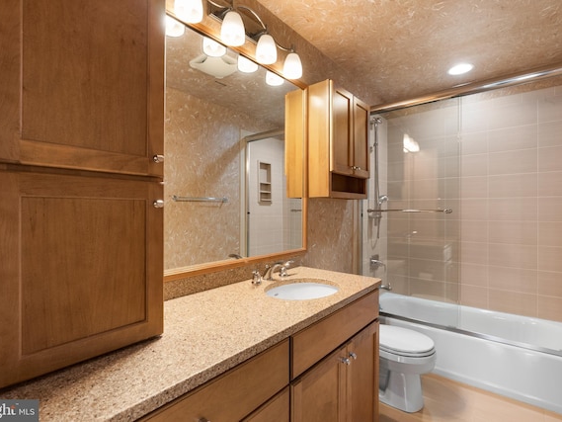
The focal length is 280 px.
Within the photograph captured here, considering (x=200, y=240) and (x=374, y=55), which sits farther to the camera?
(x=374, y=55)

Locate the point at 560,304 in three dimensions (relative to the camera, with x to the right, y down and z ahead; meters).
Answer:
(2.32, 0.78, 2.31)

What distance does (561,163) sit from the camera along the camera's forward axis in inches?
91.0

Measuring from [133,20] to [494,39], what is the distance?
2.18 metres

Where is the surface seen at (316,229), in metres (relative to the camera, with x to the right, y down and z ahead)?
(0.25, 0.13, 1.98)

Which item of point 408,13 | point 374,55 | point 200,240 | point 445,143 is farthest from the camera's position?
point 445,143

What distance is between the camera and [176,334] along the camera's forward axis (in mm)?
860

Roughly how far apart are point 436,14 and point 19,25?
1.91m

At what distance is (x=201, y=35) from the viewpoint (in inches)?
50.7

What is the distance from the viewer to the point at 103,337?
720 mm

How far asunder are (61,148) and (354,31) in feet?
5.88

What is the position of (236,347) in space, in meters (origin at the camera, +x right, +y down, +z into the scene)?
(-0.12, 0.37, 0.78)

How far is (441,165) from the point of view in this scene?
268cm

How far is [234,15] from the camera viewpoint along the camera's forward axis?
1286 millimetres

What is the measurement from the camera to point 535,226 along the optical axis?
7.94 ft

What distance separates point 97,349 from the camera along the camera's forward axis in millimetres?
710

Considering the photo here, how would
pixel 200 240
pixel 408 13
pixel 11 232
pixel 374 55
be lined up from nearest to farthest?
pixel 11 232, pixel 200 240, pixel 408 13, pixel 374 55

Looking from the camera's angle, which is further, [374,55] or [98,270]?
[374,55]

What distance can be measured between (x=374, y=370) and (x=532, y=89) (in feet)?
8.80

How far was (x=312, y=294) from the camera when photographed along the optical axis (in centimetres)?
156

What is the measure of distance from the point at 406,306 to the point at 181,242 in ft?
7.73

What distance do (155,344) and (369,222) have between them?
7.37 ft

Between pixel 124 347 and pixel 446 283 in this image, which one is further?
pixel 446 283
